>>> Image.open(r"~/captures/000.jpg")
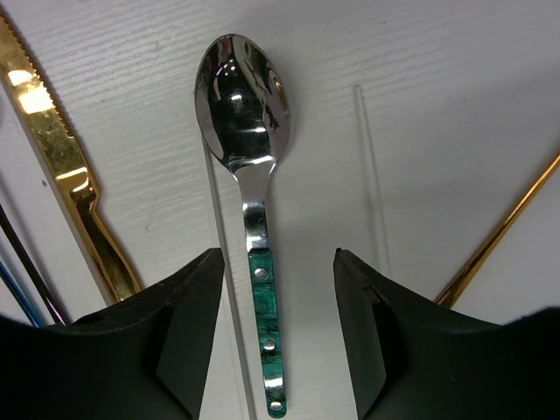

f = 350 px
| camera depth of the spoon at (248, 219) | 17 cm. |
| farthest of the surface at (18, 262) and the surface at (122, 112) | The surface at (18, 262). |
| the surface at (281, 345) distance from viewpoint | 20 cm. |
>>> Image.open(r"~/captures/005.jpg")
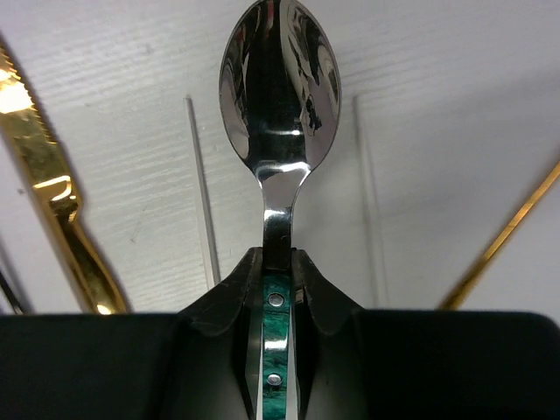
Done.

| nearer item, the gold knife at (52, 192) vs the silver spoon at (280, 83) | The silver spoon. |
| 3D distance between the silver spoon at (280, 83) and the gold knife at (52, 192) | 12 cm. |
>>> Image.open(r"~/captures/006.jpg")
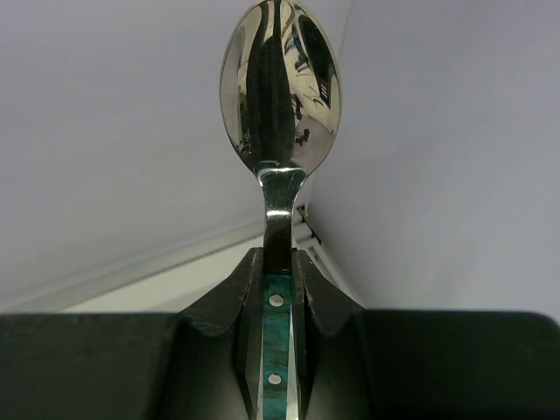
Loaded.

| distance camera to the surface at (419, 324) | 3 cm. |
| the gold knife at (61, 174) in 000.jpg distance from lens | 17 cm. |
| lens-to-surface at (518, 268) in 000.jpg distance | 18 cm. |
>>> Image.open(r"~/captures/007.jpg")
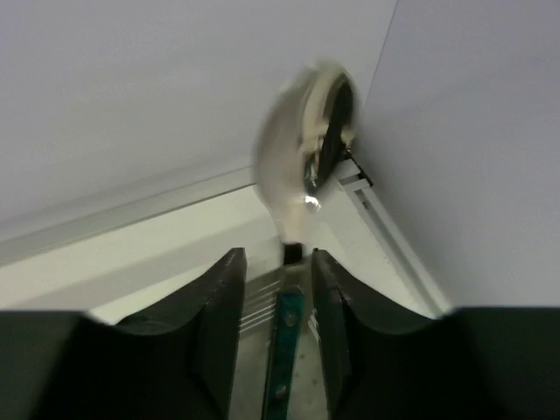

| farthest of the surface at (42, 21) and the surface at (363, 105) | The surface at (363, 105). |
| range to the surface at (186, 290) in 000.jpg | 10 cm. |
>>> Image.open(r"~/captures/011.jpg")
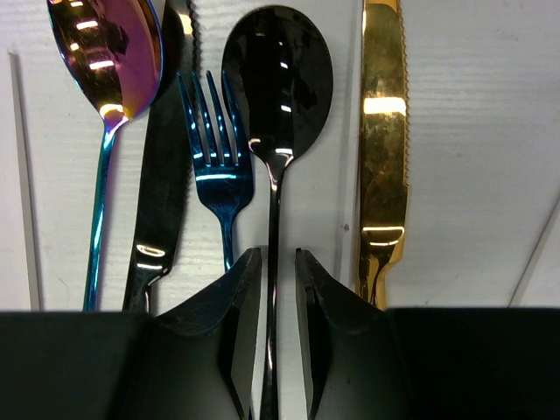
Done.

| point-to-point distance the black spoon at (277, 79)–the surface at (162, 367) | 10 cm. |
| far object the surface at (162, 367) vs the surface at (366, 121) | The surface at (366, 121). |
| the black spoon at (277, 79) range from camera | 12 cm. |
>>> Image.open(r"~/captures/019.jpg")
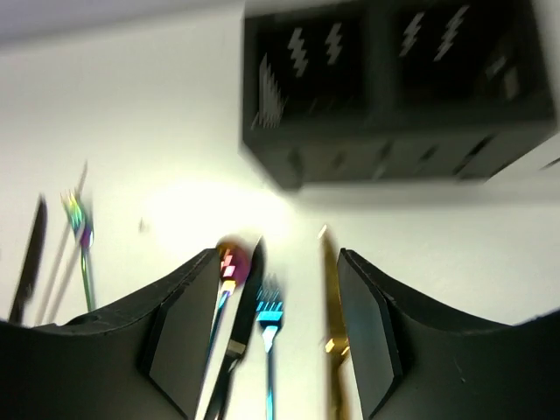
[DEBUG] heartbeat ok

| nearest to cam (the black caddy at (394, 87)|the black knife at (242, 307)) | The black caddy. |
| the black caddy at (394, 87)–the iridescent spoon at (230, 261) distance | 20 cm. |
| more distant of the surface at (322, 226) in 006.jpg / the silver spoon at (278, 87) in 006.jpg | The surface at (322, 226) in 006.jpg. |
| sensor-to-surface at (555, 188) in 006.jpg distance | 21 cm. |
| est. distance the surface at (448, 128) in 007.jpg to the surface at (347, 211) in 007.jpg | 11 cm. |
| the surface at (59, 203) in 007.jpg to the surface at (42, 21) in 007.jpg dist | 16 cm. |
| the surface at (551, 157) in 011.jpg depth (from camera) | 13 cm. |
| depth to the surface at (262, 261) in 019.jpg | 34 cm. |
